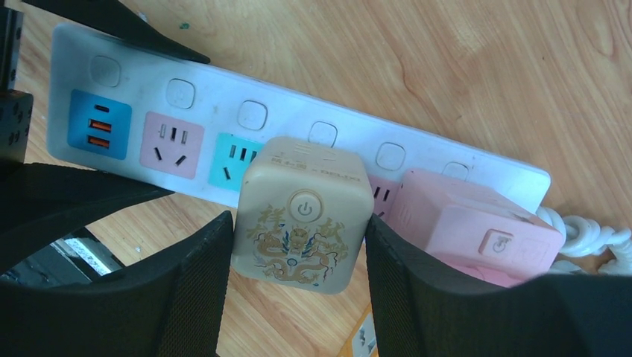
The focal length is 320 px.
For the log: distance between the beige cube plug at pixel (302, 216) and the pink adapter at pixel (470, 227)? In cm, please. 7.2 centimeters.
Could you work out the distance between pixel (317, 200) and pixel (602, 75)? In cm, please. 21.3 centimeters.
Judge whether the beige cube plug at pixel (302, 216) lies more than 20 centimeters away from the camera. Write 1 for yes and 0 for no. 0
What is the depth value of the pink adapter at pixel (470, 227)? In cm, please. 13.6 centimeters.
